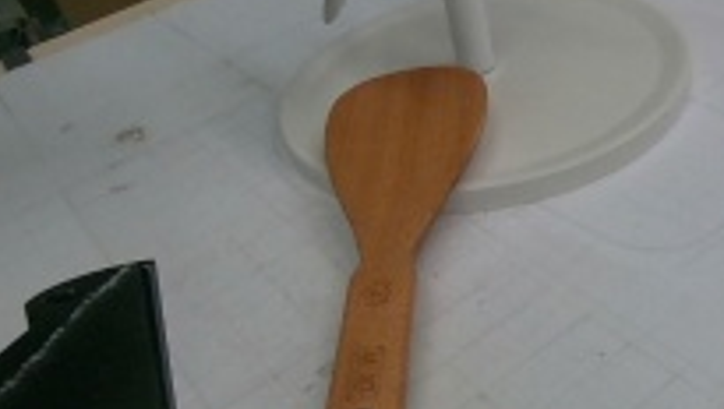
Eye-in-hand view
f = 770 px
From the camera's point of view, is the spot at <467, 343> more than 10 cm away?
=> Yes.
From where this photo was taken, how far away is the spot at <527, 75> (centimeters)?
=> 37.7 cm.
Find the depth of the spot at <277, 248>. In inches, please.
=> 13.0 in.
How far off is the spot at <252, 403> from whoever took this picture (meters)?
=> 0.263 m.
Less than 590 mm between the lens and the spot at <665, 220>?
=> Yes.
